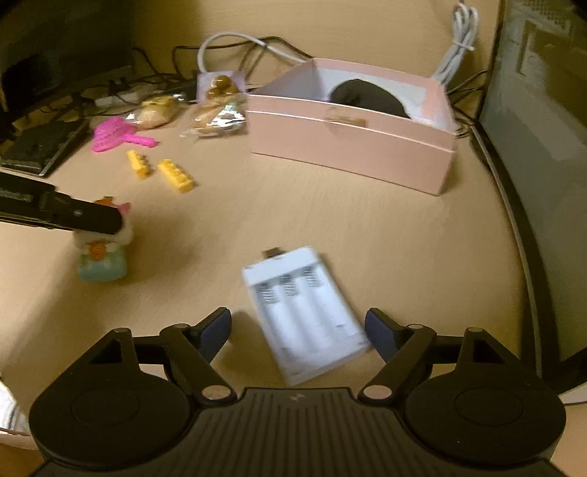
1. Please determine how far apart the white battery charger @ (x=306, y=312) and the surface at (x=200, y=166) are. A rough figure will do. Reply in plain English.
About 201 millimetres apart.
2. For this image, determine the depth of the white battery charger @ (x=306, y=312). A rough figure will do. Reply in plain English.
Depth: 168 millimetres.
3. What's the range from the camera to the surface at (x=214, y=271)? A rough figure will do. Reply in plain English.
193 millimetres from the camera.
